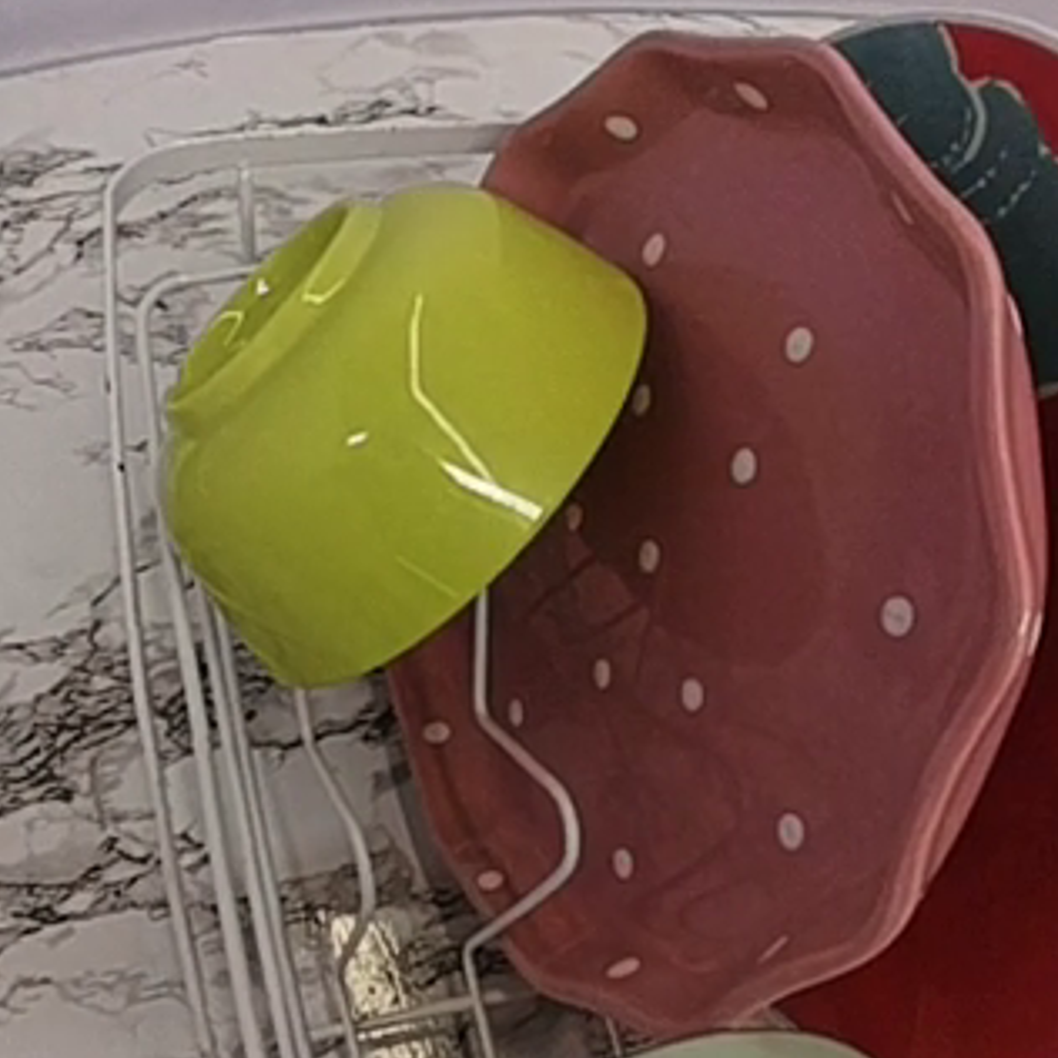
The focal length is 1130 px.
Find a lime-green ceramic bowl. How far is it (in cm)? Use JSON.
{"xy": [416, 376], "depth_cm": 18.5}
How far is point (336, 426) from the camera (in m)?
0.185
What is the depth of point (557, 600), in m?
0.242
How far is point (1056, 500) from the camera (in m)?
0.183
